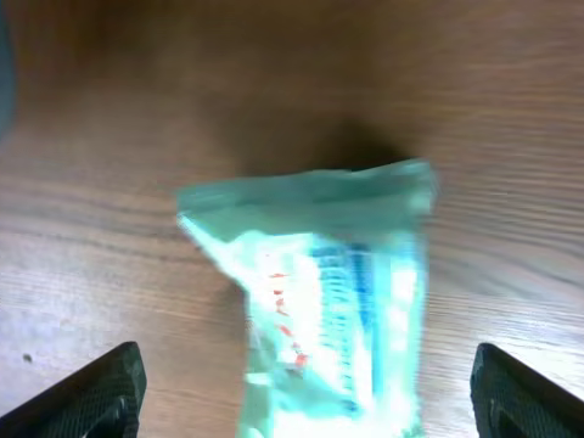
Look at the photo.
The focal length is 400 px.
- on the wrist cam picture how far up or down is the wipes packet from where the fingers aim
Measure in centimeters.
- Up: 1.8 centimetres
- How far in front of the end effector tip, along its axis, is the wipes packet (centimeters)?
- 3.1 centimetres
